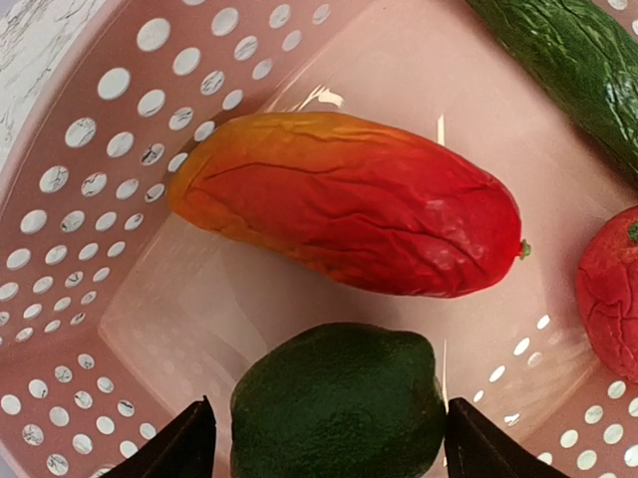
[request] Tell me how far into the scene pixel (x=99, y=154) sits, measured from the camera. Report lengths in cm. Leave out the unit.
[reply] 7.6
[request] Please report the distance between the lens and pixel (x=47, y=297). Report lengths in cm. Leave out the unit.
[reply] 9.6
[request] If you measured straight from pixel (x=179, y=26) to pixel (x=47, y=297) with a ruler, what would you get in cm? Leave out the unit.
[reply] 10.5
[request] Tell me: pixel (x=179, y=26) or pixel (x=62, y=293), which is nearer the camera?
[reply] pixel (x=179, y=26)
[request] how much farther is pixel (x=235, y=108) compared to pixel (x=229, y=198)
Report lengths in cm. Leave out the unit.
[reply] 2.2
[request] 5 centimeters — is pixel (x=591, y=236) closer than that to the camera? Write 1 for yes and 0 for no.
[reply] 0
